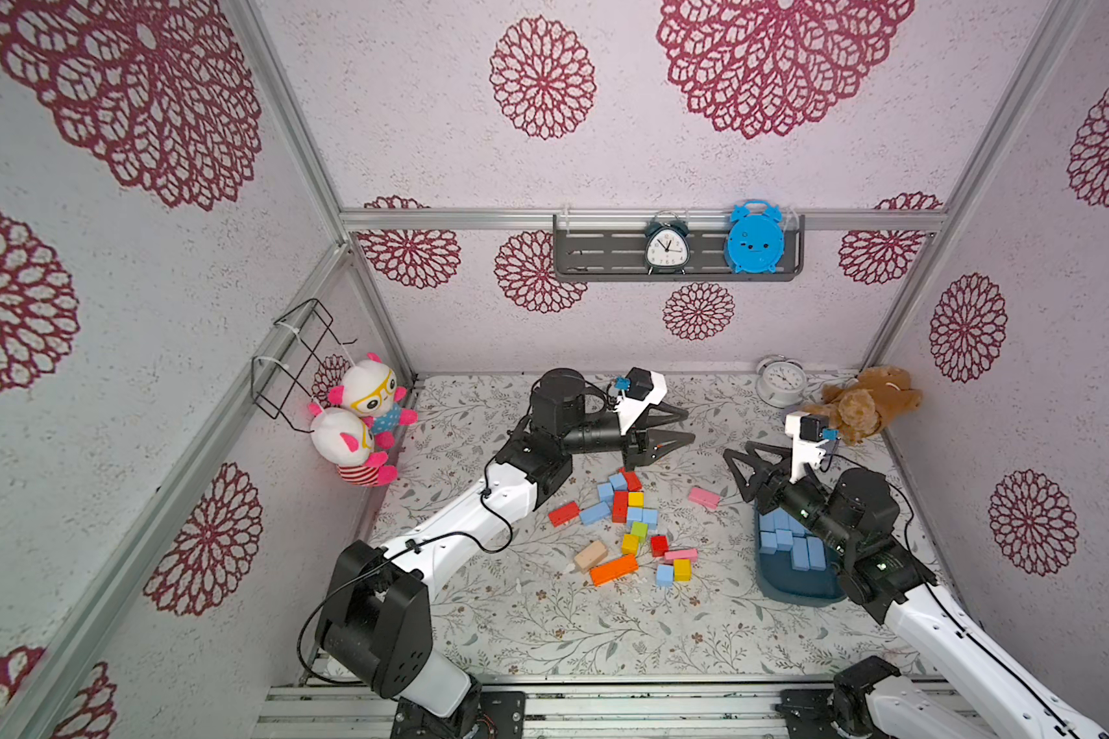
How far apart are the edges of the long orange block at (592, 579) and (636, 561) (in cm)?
9.1
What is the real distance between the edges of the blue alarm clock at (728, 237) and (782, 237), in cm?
10.2
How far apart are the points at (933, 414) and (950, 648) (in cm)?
69.5
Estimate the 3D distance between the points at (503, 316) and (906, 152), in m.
0.87
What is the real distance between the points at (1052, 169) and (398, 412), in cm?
125.3
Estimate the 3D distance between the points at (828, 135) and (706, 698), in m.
0.98
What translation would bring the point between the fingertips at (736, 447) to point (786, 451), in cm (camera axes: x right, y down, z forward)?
6.5, 0.4, -2.7
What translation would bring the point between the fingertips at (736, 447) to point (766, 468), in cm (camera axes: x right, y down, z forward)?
1.7, 2.4, -8.7
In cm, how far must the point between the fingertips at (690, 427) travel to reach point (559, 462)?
20.1
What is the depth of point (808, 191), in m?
0.92
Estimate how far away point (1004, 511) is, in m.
0.85
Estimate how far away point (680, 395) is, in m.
1.20
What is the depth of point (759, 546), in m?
0.90
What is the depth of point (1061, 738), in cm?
41.3
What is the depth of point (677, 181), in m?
0.91
